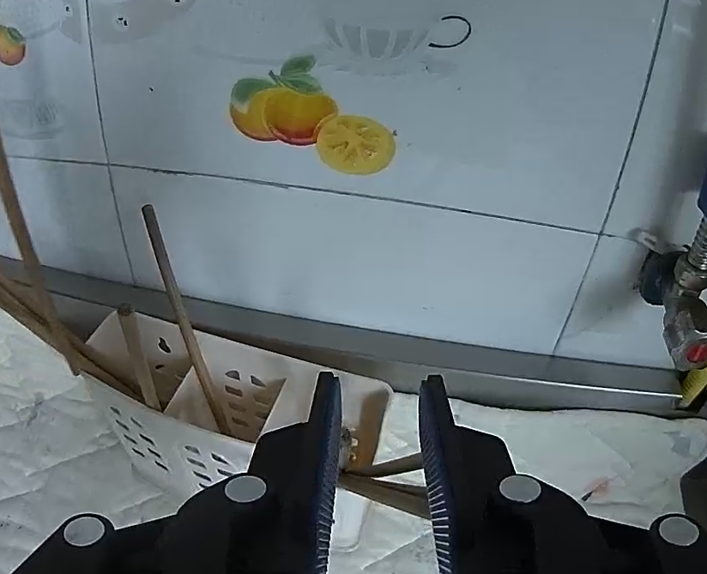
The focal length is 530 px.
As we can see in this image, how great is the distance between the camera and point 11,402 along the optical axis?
42.5cm

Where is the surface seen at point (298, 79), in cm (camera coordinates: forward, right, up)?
(27.5, -3.1, 11.4)

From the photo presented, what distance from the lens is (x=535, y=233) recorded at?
12.14 inches

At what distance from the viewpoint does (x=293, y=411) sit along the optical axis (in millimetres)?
322

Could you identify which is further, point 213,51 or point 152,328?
point 152,328

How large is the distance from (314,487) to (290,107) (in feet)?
0.806

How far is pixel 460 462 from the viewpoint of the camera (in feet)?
0.300

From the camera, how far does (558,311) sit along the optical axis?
13.48 inches

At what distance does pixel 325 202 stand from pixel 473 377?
0.159 meters

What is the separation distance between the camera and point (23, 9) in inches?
10.47

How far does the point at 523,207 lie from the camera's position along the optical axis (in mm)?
299

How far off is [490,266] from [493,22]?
15.3 cm

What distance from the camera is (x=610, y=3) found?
214 mm

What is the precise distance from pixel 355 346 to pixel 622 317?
0.625 feet

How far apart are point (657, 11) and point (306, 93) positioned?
0.197 metres

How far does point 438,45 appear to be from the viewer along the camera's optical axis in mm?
249

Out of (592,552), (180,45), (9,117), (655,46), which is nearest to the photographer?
(592,552)

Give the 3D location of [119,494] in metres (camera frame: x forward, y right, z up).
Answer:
(0.376, -0.189, -0.170)

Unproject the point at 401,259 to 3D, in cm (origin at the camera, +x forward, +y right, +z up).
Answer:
(34.0, 3.1, 1.8)

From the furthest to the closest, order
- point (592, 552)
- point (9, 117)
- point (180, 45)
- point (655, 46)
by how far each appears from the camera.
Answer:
point (9, 117)
point (180, 45)
point (655, 46)
point (592, 552)

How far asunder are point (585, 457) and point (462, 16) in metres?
0.334

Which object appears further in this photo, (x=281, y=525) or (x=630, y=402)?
(x=630, y=402)

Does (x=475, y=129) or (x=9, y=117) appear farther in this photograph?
(x=9, y=117)
